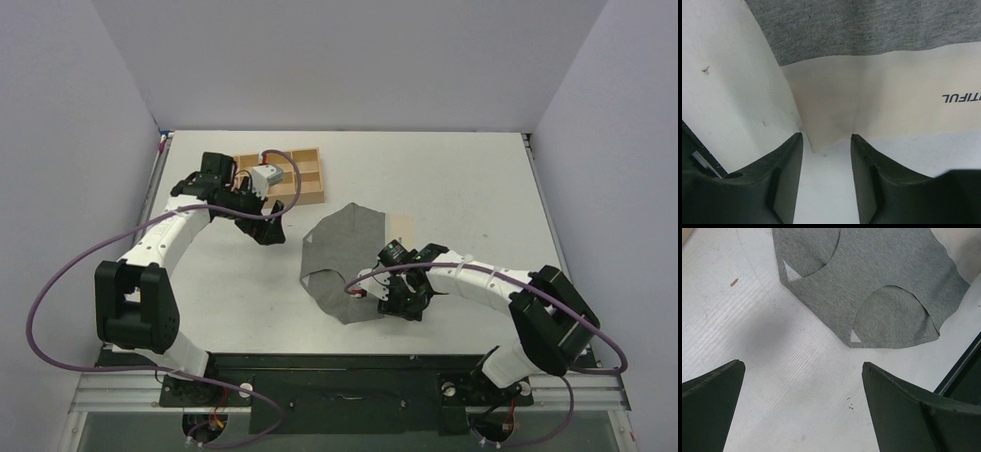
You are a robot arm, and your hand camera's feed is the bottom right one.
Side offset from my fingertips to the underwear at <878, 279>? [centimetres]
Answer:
Roughly 10.4 cm to the right.
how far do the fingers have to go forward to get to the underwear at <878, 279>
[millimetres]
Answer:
173 mm or so.
